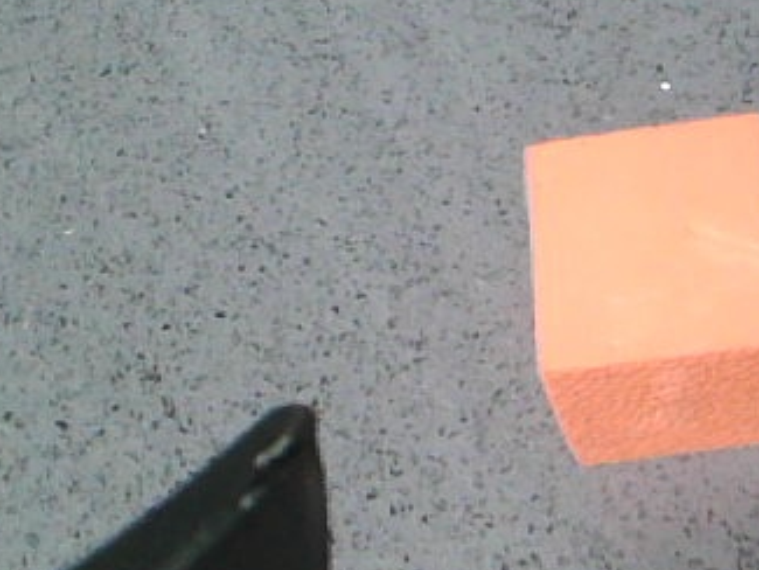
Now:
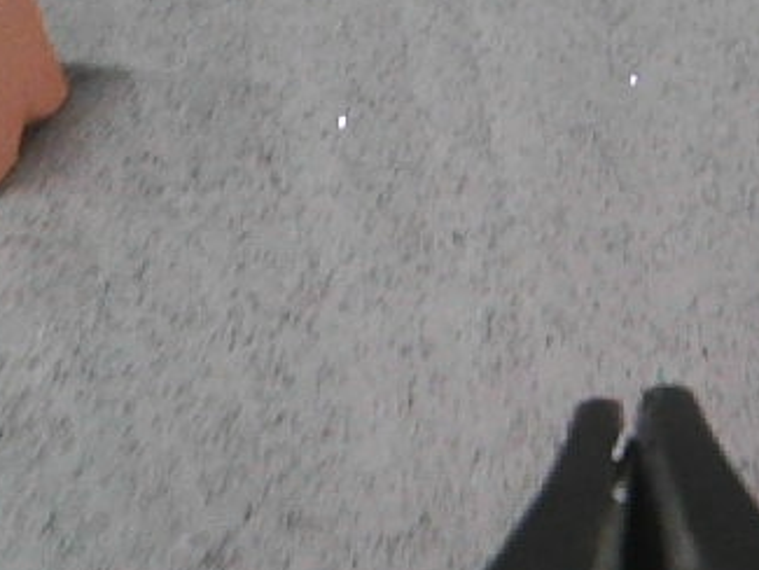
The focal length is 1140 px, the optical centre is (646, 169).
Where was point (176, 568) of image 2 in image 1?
out of view
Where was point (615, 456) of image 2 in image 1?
on the gripper
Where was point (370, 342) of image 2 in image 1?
out of view
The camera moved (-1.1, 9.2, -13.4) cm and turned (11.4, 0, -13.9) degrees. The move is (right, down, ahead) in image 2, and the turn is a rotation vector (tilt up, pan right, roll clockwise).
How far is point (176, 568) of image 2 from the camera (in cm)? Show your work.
In image 1: out of view, so can't triangulate
Depth by eye ≈ 32.5 cm
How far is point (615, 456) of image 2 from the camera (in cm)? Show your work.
In image 1: it moves with the camera, so can't triangulate
Depth by eye ≈ 9.8 cm
